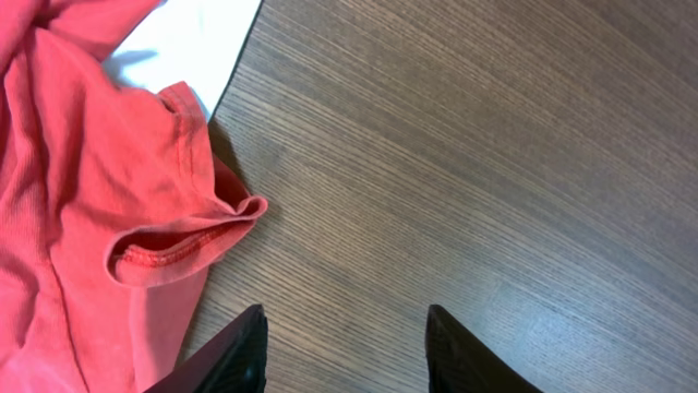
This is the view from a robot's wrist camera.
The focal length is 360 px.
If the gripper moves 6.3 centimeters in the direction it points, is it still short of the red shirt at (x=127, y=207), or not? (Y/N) Y.
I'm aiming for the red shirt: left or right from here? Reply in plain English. Left, I think.
